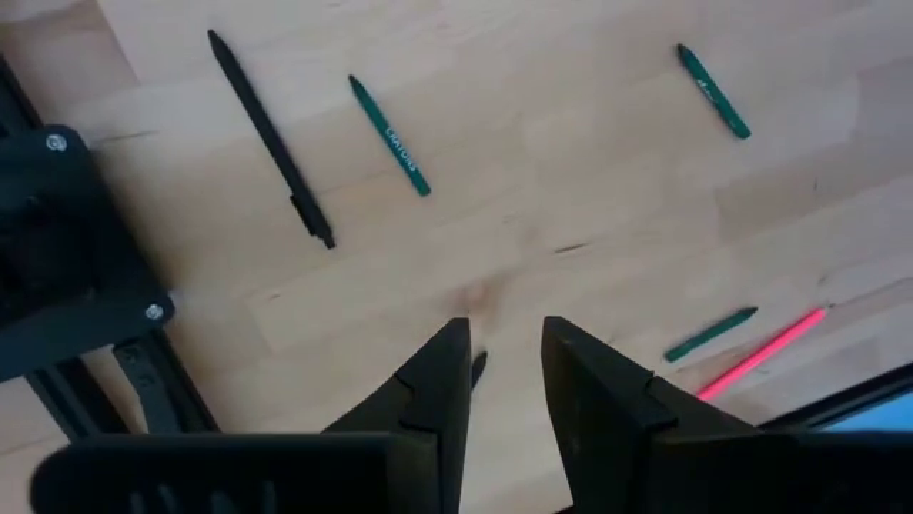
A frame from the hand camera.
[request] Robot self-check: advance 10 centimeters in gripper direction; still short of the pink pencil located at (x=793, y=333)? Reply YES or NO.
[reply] YES
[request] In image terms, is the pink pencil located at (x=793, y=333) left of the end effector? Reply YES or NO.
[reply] NO
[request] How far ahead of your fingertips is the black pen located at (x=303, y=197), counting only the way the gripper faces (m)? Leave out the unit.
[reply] 0.203
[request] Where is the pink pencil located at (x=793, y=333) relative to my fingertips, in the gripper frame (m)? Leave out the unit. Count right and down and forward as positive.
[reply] (0.282, 0.141, 0.262)
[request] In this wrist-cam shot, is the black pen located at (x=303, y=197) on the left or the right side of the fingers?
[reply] left
